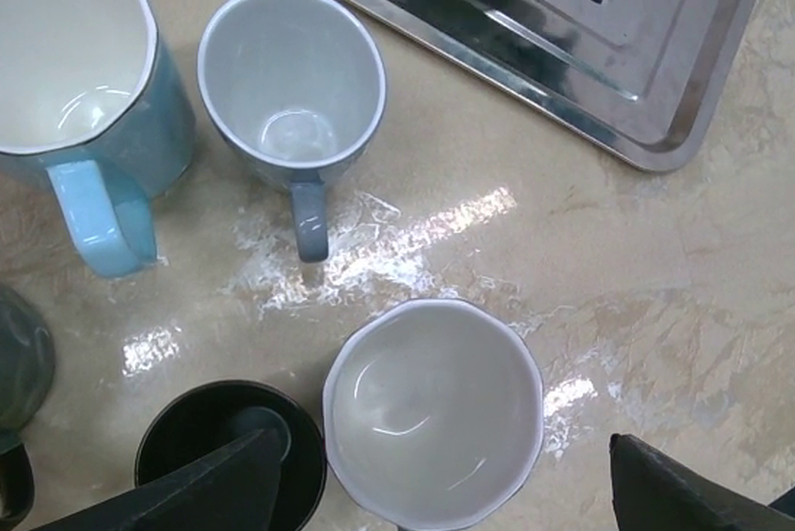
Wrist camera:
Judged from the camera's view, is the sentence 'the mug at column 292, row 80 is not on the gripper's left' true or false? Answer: false
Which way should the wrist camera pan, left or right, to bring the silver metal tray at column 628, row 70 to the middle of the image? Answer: right
